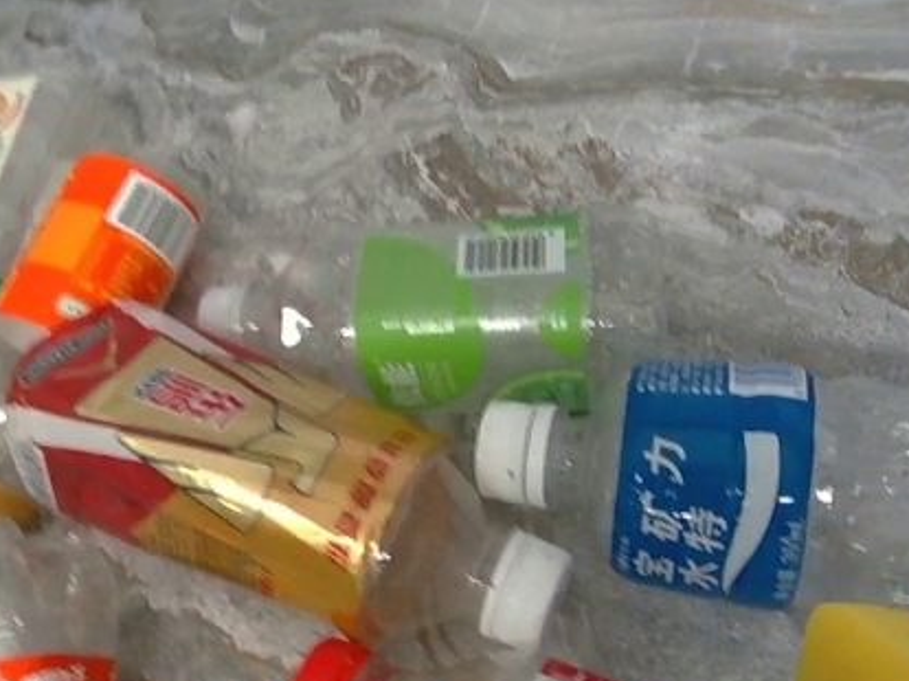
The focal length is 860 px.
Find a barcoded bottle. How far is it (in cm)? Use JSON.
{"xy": [734, 486], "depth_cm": 21.1}
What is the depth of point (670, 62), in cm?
38.0
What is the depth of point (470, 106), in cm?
39.7
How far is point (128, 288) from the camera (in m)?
0.328
